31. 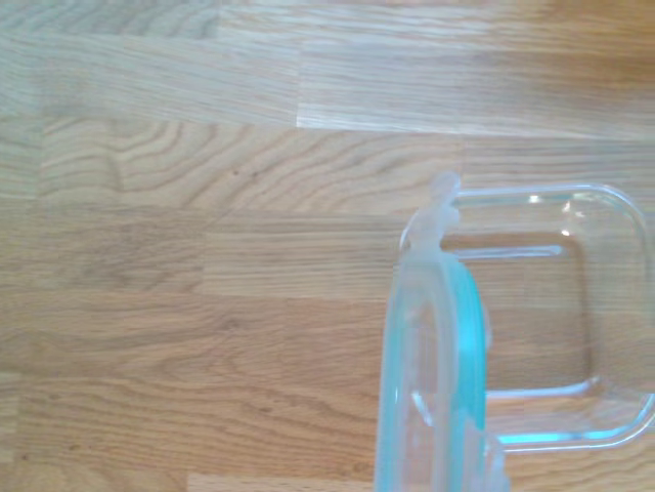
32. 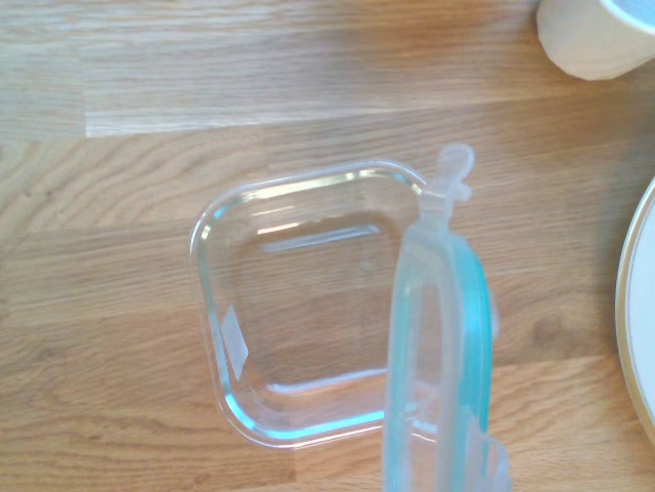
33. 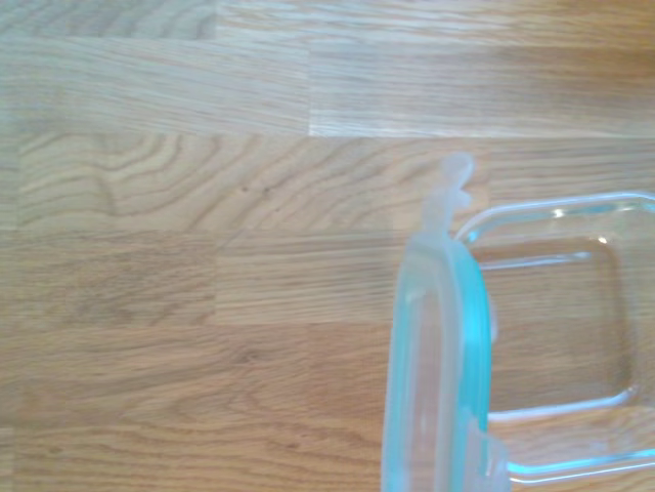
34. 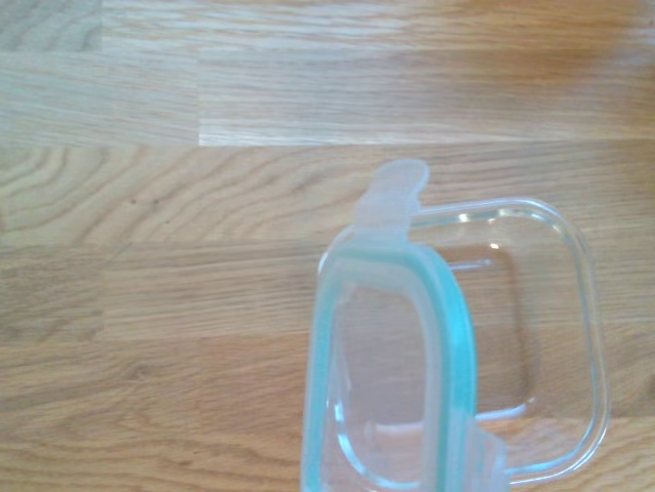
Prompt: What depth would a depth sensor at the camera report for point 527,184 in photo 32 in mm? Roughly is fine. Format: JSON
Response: {"answer_mm": 361}

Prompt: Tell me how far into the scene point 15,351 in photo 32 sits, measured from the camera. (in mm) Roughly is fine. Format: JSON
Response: {"answer_mm": 342}

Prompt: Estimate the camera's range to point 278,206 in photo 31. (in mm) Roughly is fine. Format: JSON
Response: {"answer_mm": 364}

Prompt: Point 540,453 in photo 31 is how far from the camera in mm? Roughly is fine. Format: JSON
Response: {"answer_mm": 351}

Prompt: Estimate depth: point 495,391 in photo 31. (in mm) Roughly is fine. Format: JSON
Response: {"answer_mm": 354}

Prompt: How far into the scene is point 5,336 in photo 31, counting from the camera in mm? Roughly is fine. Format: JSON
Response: {"answer_mm": 359}

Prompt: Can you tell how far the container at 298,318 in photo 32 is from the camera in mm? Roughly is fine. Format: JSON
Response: {"answer_mm": 350}

